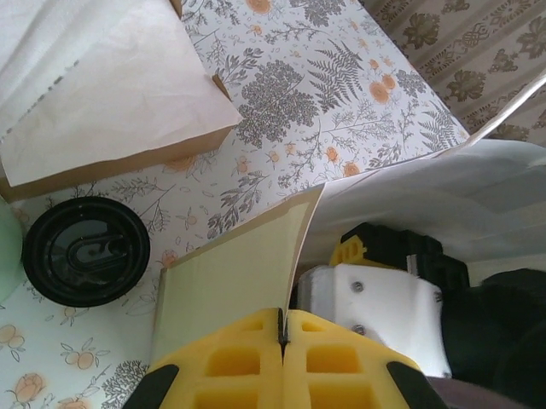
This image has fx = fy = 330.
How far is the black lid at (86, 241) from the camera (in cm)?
26.9
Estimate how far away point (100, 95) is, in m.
0.294
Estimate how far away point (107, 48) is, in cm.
31.5
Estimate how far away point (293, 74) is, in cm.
47.6
